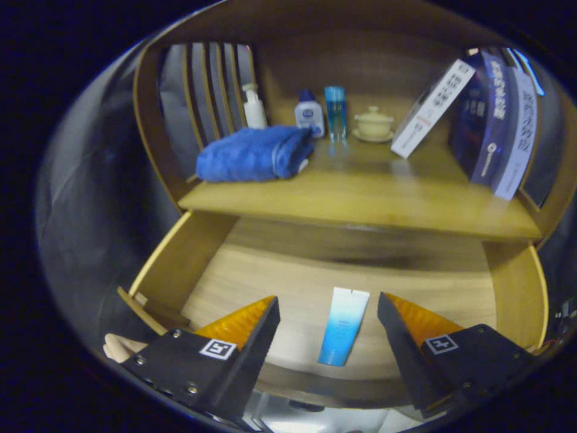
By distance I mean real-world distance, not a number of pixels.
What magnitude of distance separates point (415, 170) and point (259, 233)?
290mm

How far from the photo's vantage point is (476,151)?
0.166 m

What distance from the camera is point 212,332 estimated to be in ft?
0.285

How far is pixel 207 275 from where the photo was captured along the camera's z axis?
0.996 ft

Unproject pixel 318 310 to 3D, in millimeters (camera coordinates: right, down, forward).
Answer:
(33, 138, 226)

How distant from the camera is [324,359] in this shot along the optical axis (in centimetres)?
16.5

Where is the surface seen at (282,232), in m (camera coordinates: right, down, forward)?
(-0.012, 0.032, 0.348)

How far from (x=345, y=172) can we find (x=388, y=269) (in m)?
0.171

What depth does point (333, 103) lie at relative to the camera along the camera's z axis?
1.058 feet

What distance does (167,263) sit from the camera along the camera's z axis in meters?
0.245

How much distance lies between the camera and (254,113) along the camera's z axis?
381mm

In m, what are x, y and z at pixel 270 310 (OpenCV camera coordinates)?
(-0.015, 0.073, 0.121)

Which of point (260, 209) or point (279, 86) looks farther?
point (279, 86)

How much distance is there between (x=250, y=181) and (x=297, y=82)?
0.337m

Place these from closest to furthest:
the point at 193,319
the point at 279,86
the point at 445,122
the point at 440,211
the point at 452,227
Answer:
the point at 452,227, the point at 440,211, the point at 193,319, the point at 445,122, the point at 279,86

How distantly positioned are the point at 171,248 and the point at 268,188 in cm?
17.8

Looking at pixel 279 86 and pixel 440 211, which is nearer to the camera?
pixel 440 211

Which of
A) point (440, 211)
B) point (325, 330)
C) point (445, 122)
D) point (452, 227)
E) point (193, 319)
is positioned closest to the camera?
point (452, 227)

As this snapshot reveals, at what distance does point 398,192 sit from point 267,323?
0.207 m

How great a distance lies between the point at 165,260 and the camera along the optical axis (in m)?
0.242

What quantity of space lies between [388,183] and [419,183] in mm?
46

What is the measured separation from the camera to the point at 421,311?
0.291 ft

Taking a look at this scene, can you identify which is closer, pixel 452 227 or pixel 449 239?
pixel 452 227
